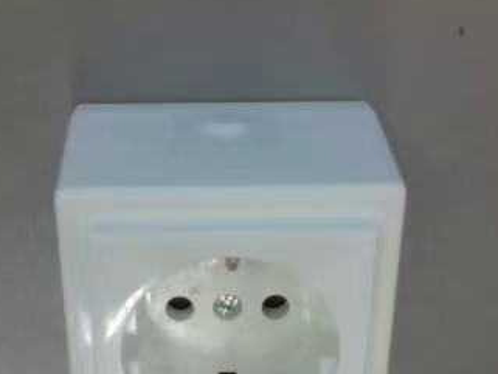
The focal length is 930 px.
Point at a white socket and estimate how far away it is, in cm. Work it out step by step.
Pixel: (231, 232)
Opposite edges: (64, 287), (394, 280)
Size in pixels = sqrt((394 - 64)^2 + (287 - 280)^2) = 330 px
True size ≈ 5.9 cm
Distance = focal length * true size / size in pixels = 930 * 5.9 / 330 = 16.6 cm
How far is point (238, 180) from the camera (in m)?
0.162
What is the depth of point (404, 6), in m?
0.193
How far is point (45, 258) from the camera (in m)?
0.217
